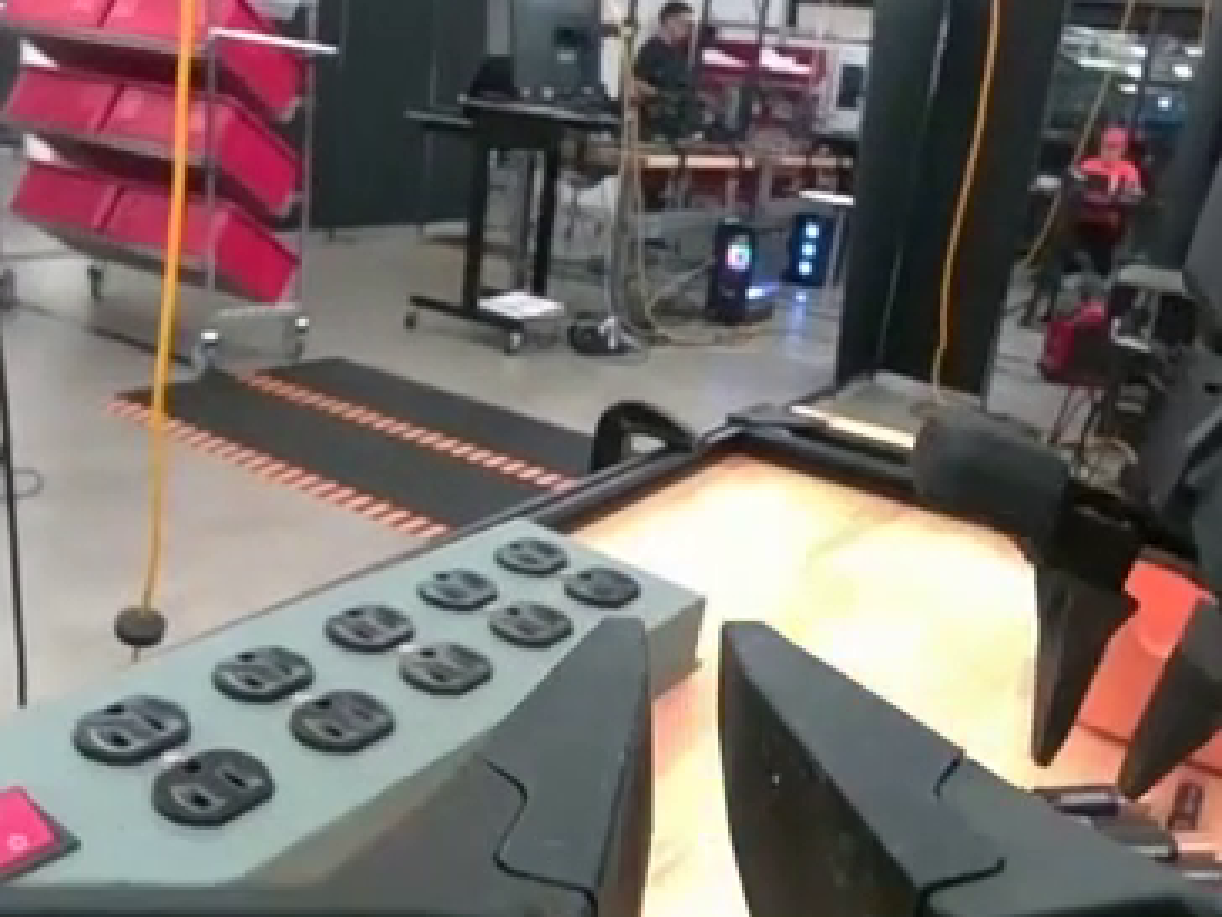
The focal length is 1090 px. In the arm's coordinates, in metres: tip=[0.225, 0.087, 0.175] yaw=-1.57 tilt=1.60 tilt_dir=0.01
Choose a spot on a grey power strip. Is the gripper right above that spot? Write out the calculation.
Grey power strip: at (193, 774)
Where the gripper would land: below the picture
Offset right in the picture ≈ -0.115 m
Offset up in the picture ≈ 0.174 m
Picture right, in the arm's axes = (cos(yaw), sin(yaw)) = (cos(-1.57), sin(-1.57)) = (0.001, -1.000)
Picture up, in the arm's axes = (-sin(yaw), cos(yaw)) = (1.000, 0.001)
Move = offset right * picture right + offset up * picture up = -0.115 * (0.001, -1.000) + 0.174 * (1.000, 0.001) = (0.174, 0.115) m
New position = tip + move = (0.225, 0.087) + (0.174, 0.115) = (0.399, 0.202) m
Length of the move = sqrt(0.174^2 + 0.115^2) = 0.209 m
Lined up (within 0.02 m)? 0.209 >= 0.02, so no
